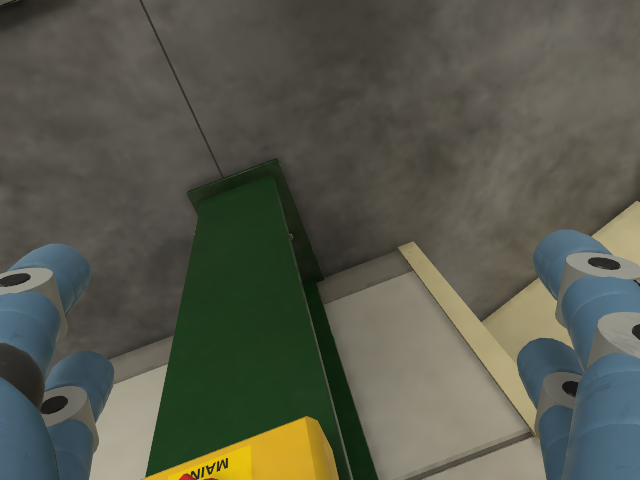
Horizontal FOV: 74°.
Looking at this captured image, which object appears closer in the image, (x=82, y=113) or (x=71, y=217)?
(x=82, y=113)

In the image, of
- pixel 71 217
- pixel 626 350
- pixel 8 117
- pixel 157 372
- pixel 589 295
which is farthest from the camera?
pixel 157 372

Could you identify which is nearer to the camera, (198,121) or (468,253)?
(198,121)

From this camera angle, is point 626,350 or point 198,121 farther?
point 198,121

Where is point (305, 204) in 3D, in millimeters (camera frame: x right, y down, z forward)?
(-48, -118, 1414)

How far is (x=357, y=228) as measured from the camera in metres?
1.488

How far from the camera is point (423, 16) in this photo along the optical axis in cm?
122.3

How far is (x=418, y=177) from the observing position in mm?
1443

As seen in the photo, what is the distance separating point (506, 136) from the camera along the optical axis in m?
1.433

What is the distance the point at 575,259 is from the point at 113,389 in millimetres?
1560

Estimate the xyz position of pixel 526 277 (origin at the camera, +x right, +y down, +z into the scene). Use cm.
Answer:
(83.4, 15.1, 172.1)

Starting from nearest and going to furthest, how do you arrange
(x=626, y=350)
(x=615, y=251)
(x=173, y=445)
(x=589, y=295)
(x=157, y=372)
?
(x=626, y=350), (x=589, y=295), (x=173, y=445), (x=157, y=372), (x=615, y=251)

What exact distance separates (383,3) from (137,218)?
0.966 m

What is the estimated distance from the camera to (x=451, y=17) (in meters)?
1.237

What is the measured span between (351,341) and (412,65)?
0.838 metres

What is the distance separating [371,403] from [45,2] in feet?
4.171

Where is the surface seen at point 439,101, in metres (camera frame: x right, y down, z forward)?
(0.376, -0.435, 1.340)

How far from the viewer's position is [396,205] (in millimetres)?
1475

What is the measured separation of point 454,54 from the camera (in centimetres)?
128.5

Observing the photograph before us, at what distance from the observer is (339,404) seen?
1026 mm

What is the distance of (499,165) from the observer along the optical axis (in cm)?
147.6

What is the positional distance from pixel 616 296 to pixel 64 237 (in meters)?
1.502

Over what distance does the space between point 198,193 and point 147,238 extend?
23.4cm
